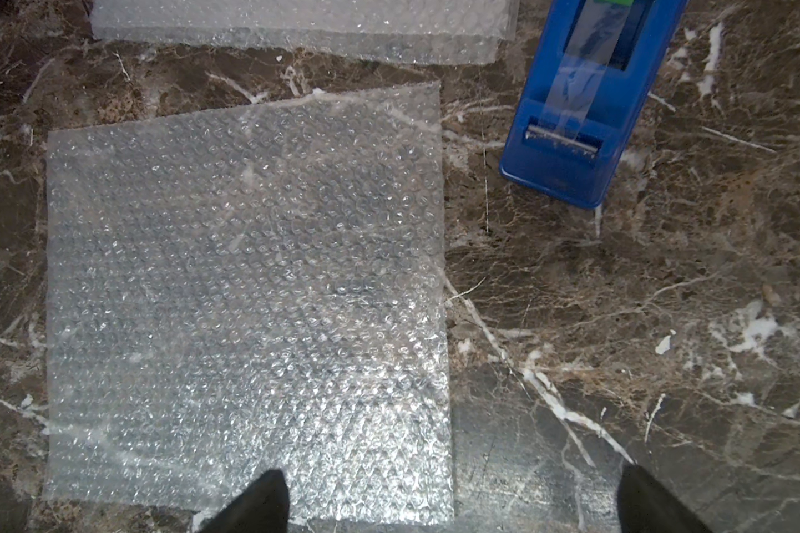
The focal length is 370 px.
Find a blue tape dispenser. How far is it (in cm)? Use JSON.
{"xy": [585, 118], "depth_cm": 16.0}
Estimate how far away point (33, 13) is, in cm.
29.1
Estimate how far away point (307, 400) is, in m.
0.244
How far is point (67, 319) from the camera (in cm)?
27.7
